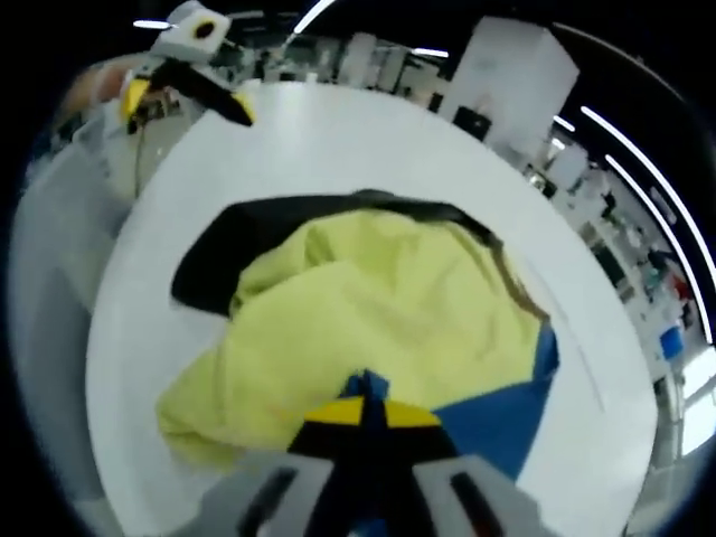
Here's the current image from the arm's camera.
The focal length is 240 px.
**Which is the far one, the garment at (380, 319) or the desk at (336, 145)?**
the desk

**Can you measure the desk at (336, 145) to point (489, 223)? I need it in cm.**
~30.2 cm

**camera to point (444, 313) distance pls
I need it in cm.**
~19.5 cm

**Depth-wise, point (380, 344) or point (255, 110): which comes first?**
point (380, 344)

**How much further from the camera does point (489, 223) appear to be than point (176, 273)? I need it in cm.**
~21.3 cm

